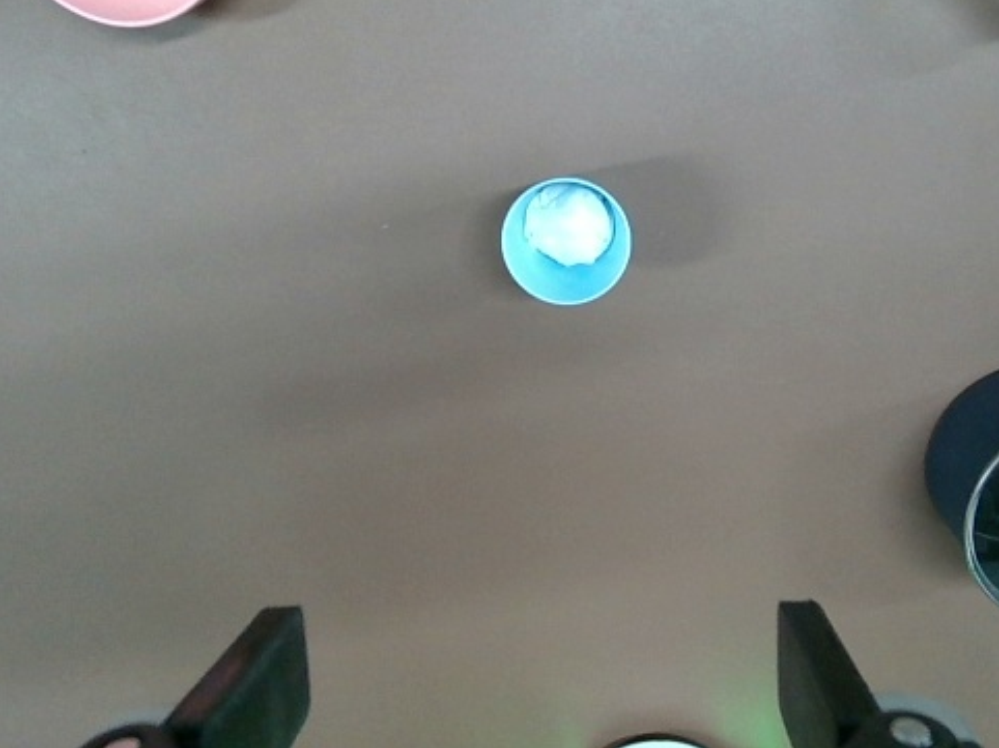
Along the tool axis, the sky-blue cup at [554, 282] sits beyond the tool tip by 15.2 in.
